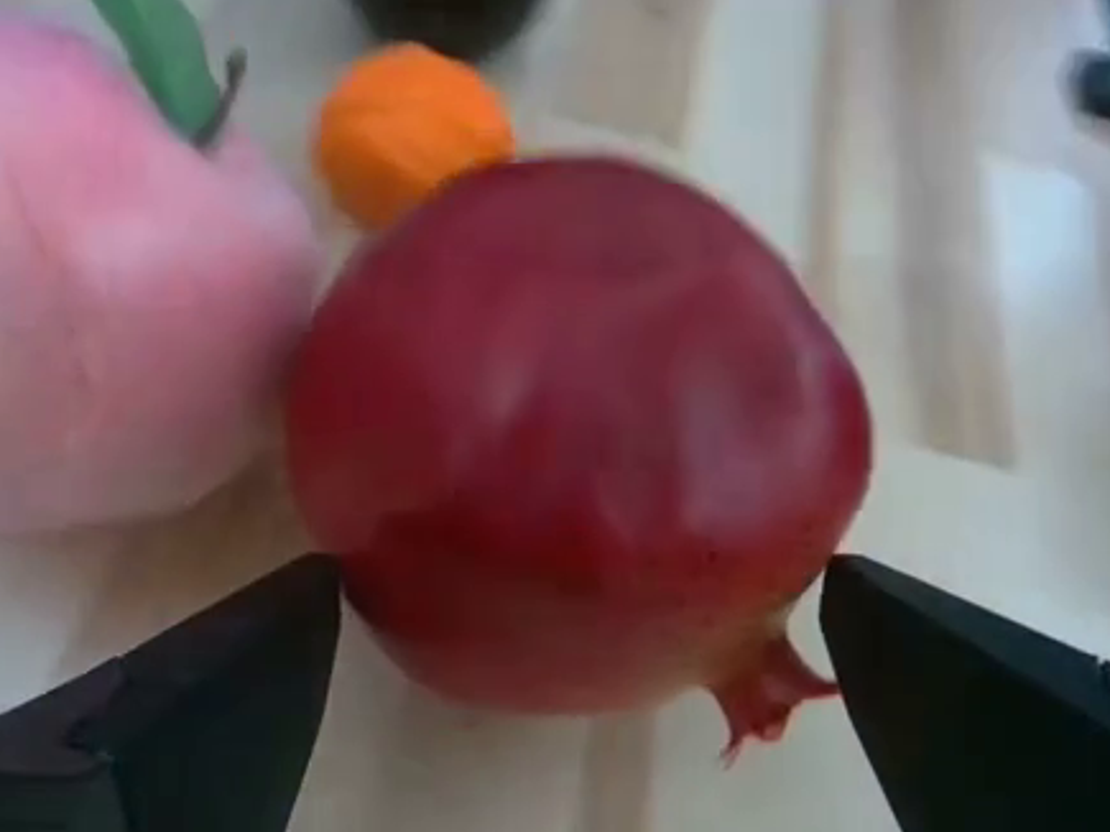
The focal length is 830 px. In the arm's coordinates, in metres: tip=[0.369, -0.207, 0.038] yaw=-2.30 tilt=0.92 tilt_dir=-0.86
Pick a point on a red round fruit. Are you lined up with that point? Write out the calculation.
Red round fruit: pixel (577, 440)
Spot straight below the gripper: (597, 592)
Error right in the picture ≈ -0.009 m
Error up in the picture ≈ 0.004 m
Picture right, in the arm's axes = (cos(yaw), sin(yaw)) = (cos(-2.30), sin(-2.30)) = (-0.666, -0.746)
Picture up, in the arm's axes = (-sin(yaw), cos(yaw)) = (0.746, -0.666)
Move = error right × picture right + error up × picture up = -0.009 × (-0.666, -0.746) + 0.004 × (0.746, -0.666) = (0.009, 0.004) m
Target = tip + move = (0.369, -0.207) + (0.009, 0.004) = (0.378, -0.203) m
Length of the move = √(0.009² + 0.004²) = 0.010 m
Lined up (within 0.02 m)? 0.010 < 0.02, so yes
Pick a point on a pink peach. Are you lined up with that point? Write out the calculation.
Pink peach: pixel (57, 312)
Spot straight below the gripper: (597, 592)
Error right in the picture ≈ -0.066 m
Error up in the picture ≈ 0.020 m
Picture right, in the arm's axes = (cos(yaw), sin(yaw)) = (cos(-2.30), sin(-2.30)) = (-0.666, -0.746)
Picture up, in the arm's axes = (-sin(yaw), cos(yaw)) = (0.746, -0.666)
Move = error right × picture right + error up × picture up = -0.066 × (-0.666, -0.746) + 0.020 × (0.746, -0.666) = (0.059, 0.036) m
Target = tip + move = (0.369, -0.207) + (0.059, 0.036) = (0.428, -0.171) m
Length of the move = √(0.059² + 0.036²) = 0.069 m
Lined up (within 0.02 m)? 0.069 ≥ 0.02, so no
